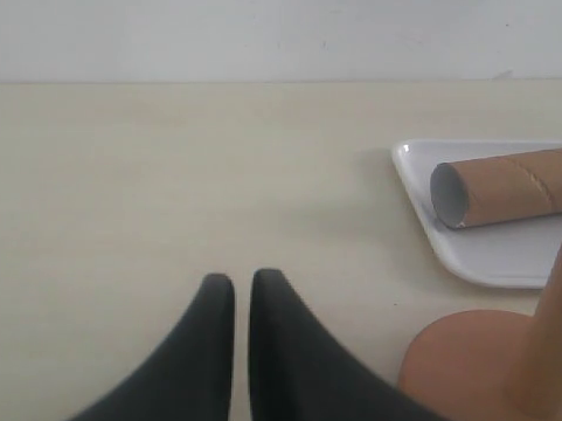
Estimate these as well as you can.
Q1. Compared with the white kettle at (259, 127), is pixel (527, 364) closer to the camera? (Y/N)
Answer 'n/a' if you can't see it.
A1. n/a

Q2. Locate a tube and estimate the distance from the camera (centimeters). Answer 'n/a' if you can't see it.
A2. (525, 181), 43.9 centimetres

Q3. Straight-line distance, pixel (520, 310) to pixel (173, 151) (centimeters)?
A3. They're about 32.4 centimetres apart.

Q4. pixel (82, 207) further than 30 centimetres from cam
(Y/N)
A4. Y.

